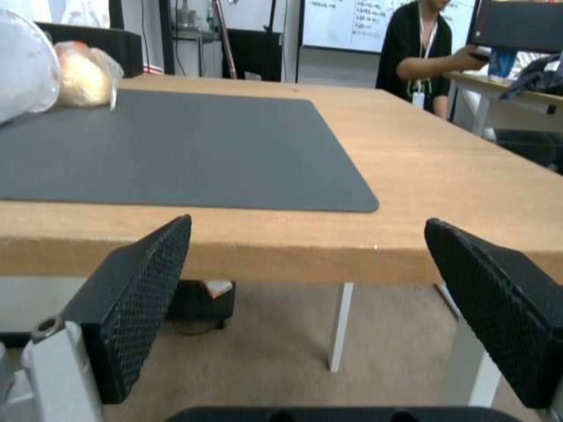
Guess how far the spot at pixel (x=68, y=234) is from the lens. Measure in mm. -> 169 millimetres
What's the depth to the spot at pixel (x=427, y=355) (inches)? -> 43.0 inches
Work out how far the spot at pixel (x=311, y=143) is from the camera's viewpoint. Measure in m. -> 0.348 metres
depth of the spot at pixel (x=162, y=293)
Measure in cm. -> 9.0 centimetres
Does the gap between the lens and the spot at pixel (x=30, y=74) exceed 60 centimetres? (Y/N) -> N
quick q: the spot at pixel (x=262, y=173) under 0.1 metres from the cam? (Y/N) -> N
